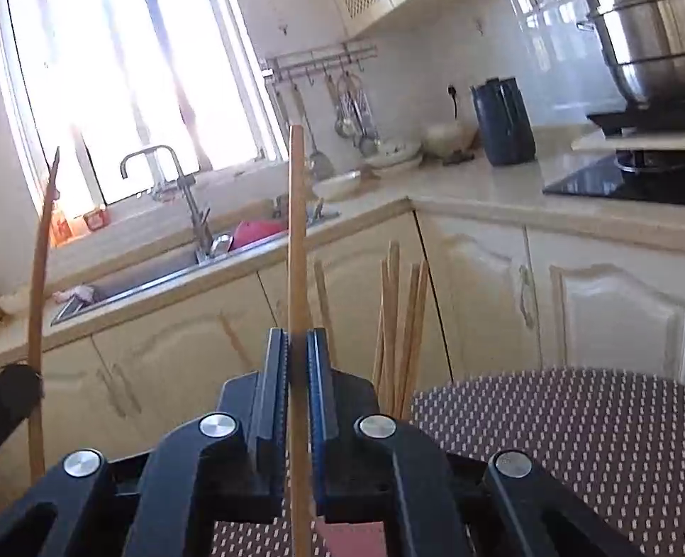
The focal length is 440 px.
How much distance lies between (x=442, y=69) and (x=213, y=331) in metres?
1.334

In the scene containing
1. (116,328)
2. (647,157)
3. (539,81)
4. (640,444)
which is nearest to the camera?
(640,444)

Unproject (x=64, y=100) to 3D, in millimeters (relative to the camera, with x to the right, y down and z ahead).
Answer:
(-1029, -646, 1284)

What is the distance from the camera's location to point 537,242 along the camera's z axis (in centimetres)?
74.0

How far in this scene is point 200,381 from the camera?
3.303 ft

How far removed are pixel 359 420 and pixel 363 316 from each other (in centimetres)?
105.0

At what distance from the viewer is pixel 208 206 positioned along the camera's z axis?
145.5 cm

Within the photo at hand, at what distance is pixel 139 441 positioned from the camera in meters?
0.981

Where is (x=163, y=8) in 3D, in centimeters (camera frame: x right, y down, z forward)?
(-67.5, -103.4, 134.2)

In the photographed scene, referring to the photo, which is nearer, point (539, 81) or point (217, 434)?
point (217, 434)

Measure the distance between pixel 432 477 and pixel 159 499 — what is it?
4.5 centimetres

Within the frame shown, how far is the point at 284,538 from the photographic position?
1.129 ft

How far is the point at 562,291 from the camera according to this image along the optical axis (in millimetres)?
723

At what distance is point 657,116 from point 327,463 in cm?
76.9

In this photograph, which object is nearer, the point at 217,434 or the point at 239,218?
the point at 217,434

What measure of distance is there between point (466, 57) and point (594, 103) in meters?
0.571

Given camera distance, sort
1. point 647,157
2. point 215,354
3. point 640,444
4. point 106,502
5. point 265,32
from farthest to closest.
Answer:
1. point 265,32
2. point 215,354
3. point 647,157
4. point 640,444
5. point 106,502

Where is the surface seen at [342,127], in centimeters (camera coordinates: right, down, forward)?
(0.5, -56.9, 158.4)

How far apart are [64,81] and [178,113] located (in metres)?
0.481

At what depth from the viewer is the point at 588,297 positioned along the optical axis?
668 millimetres

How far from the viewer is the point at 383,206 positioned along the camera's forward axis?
42.91 inches

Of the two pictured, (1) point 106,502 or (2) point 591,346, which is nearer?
(1) point 106,502

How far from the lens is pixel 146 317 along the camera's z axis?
92.9cm
